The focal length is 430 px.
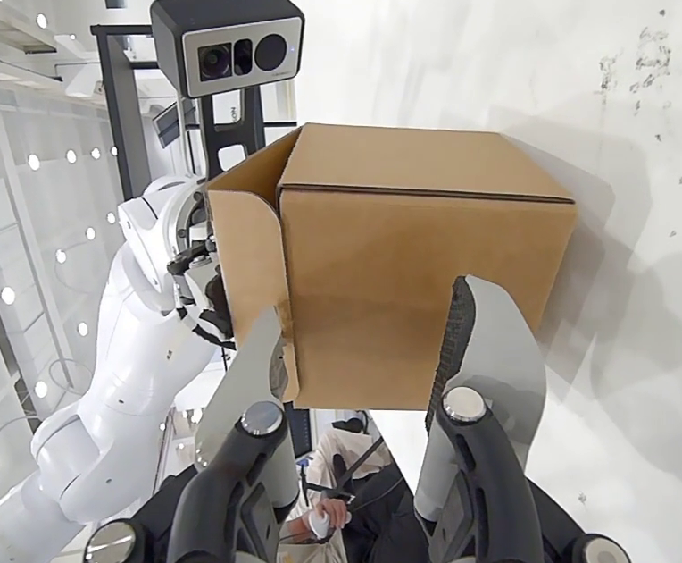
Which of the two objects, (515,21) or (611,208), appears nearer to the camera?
(611,208)

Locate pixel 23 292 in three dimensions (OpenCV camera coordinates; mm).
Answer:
(-3410, 107, 4734)

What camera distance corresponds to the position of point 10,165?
462.8 centimetres

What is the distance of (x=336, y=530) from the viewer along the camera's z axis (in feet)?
3.688

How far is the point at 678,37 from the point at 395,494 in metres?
1.078

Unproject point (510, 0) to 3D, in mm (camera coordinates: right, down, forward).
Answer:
(61, -105, 154)

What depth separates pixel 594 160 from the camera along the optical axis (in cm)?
12.4

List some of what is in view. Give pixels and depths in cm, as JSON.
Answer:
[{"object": "carton", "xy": [396, 277], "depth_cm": 12.3}]

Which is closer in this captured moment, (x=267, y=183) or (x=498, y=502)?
(x=498, y=502)

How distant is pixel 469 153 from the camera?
14.3 cm

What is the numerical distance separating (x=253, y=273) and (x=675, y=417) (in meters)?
0.123

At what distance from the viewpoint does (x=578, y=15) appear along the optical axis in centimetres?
12.4

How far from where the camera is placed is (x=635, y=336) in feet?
0.379

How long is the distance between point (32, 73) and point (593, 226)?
5738mm

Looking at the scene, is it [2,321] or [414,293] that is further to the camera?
[2,321]

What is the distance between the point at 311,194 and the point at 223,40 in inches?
5.29

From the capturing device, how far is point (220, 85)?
0.218 m

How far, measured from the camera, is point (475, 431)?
0.078m
